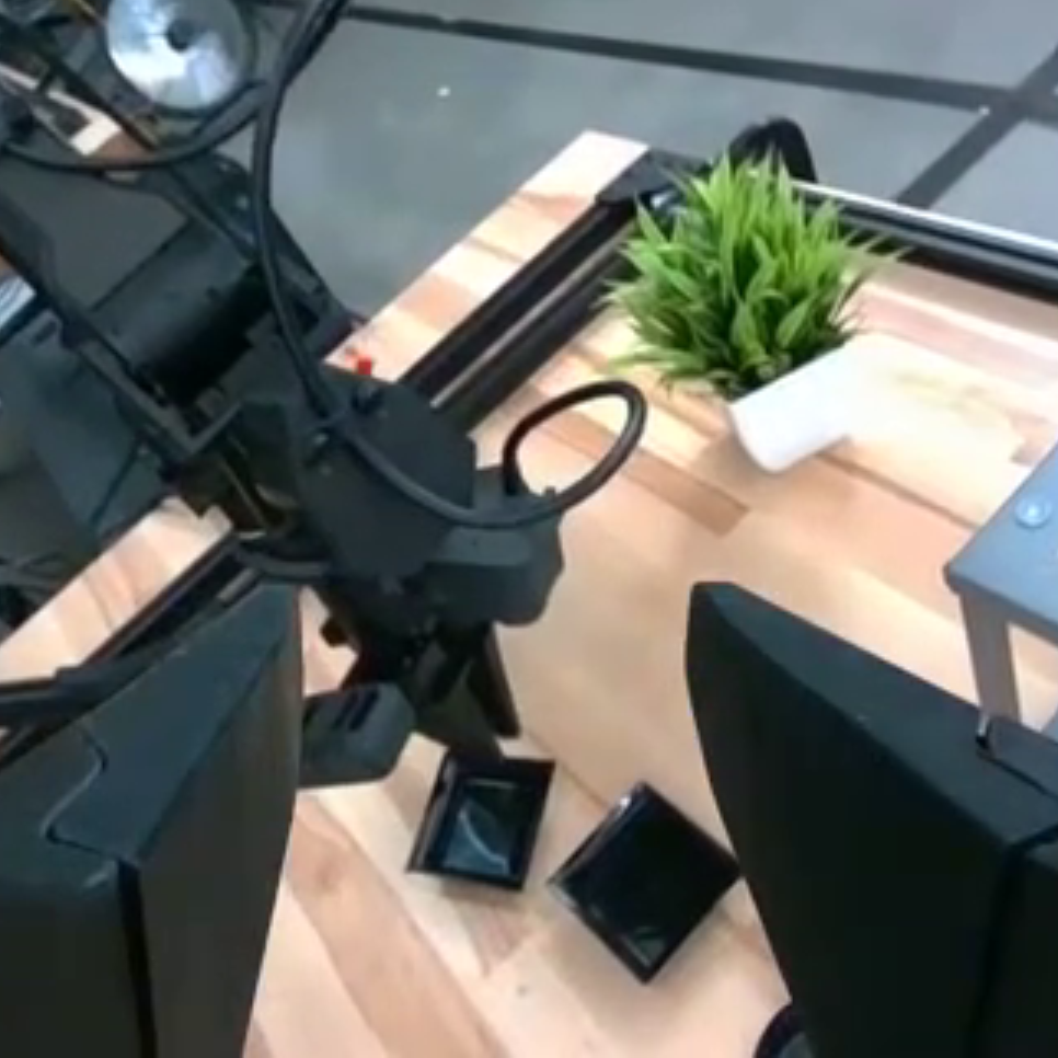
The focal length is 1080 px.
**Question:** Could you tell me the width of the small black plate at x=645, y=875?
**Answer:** 5.7 centimetres, roughly.

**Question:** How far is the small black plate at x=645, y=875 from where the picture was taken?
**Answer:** Its depth is about 45.0 centimetres.

